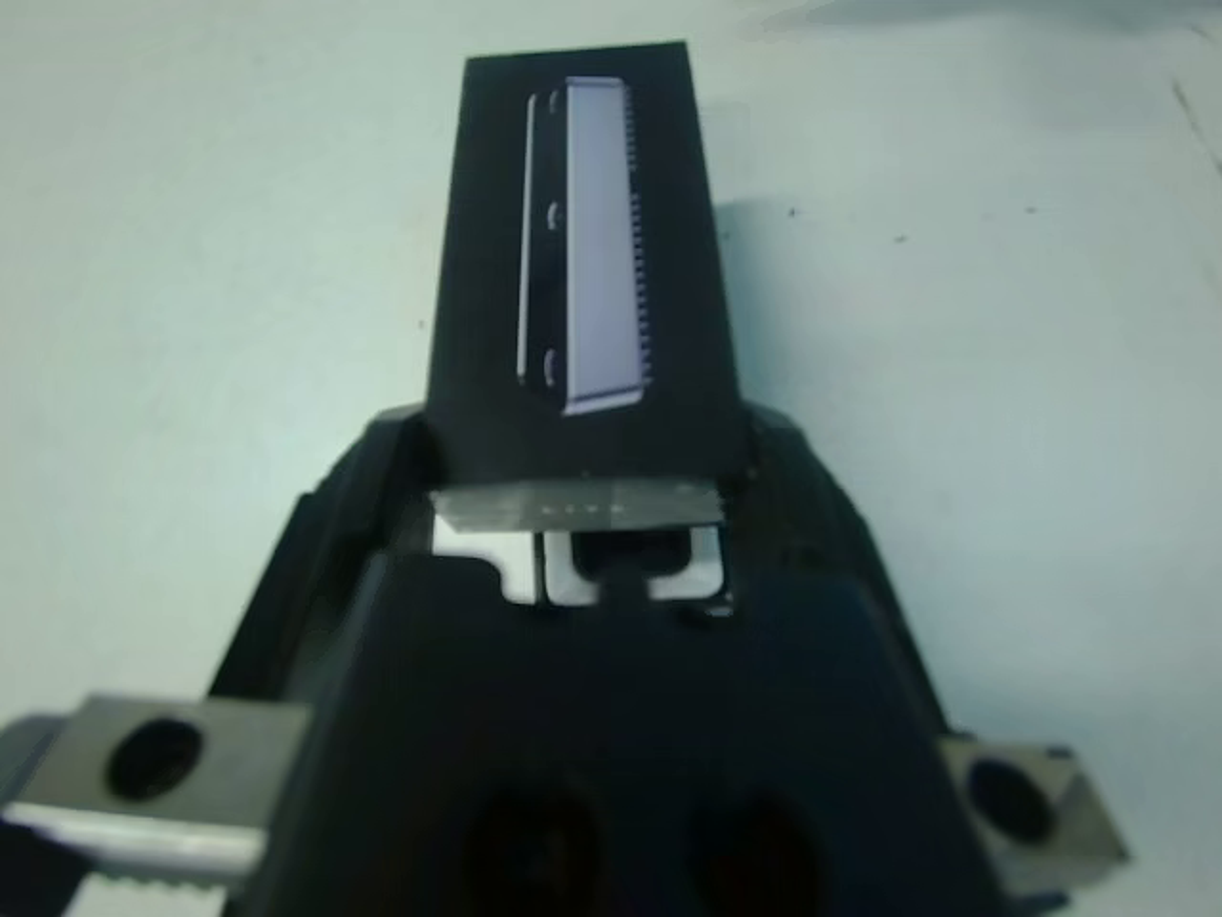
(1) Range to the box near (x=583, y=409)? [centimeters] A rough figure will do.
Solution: 10
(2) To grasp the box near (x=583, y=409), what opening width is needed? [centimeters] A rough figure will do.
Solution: 5
